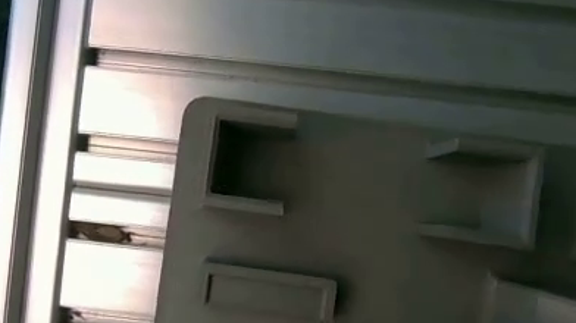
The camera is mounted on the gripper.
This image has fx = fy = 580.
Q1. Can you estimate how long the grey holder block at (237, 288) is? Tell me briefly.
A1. About 0.055 meters, I think.

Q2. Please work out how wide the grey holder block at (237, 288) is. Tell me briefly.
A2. Around 0.019 meters, I'd say.

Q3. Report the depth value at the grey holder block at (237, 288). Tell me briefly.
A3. 0.247 meters from the camera.

